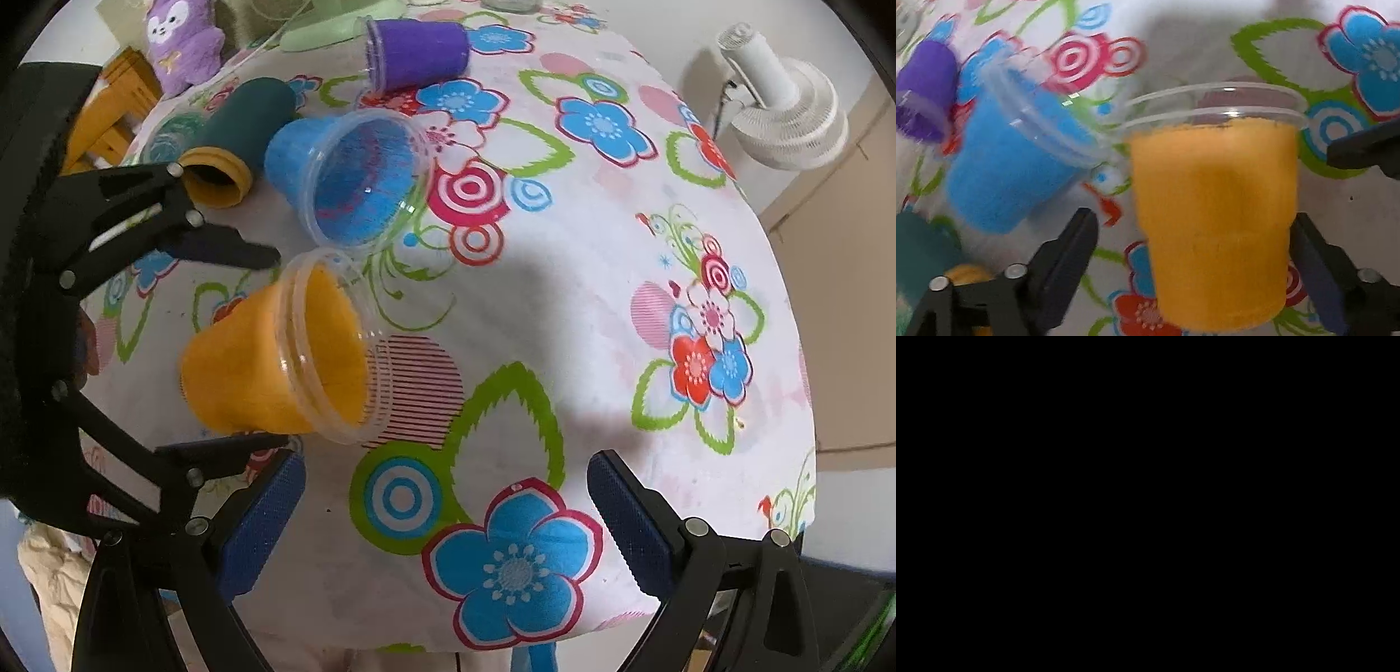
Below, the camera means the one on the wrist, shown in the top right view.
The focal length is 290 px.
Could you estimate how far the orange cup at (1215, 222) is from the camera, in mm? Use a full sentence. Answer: Looking through the camera, the orange cup at (1215, 222) is about 85 millimetres away.
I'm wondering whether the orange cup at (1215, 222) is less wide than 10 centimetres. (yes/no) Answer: Yes
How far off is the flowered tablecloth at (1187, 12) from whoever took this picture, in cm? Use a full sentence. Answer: From where the picture was taken, the flowered tablecloth at (1187, 12) is about 18.6 centimetres away.
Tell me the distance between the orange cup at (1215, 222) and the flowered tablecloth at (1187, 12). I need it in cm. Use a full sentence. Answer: The real-world distance between the orange cup at (1215, 222) and the flowered tablecloth at (1187, 12) is approximately 14.9 centimetres.
